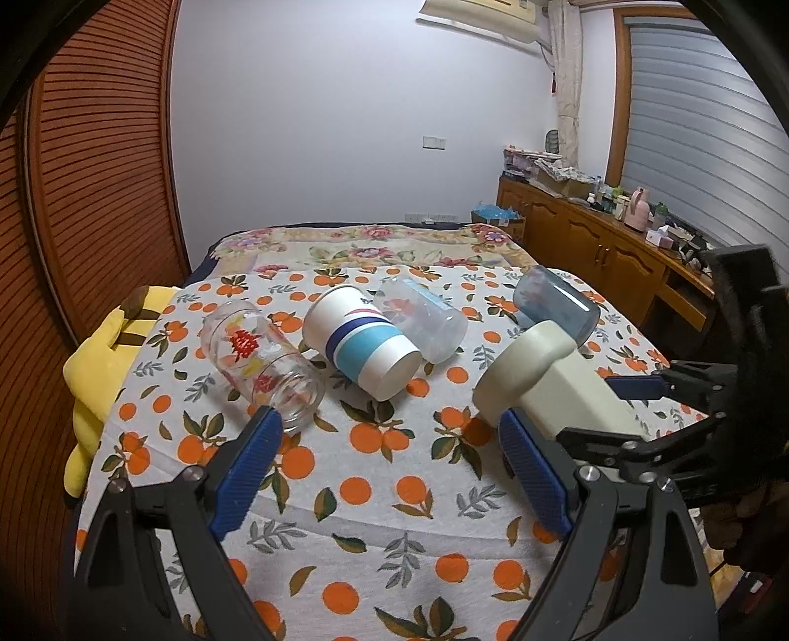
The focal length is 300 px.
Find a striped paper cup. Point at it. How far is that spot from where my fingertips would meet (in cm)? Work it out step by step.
Where the fingertips would meet: at (391, 406), depth ≈ 13.1 cm
Striped paper cup: at (343, 326), depth ≈ 22.9 cm
Ahead = object depth - fingertip depth = 22.9 - 13.1 = 9.8 cm
Right of the fingertips ≈ -3.7 cm
Down from the fingertips ≈ -3.6 cm
Total distance = sqrt(ahead^2 + right^2 + down^2) = sqrt(9.8^2 + (-3.7)^2 + (-3.6)^2) = 11.1 cm
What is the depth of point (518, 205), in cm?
194.7
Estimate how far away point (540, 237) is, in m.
1.760
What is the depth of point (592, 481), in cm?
6.4
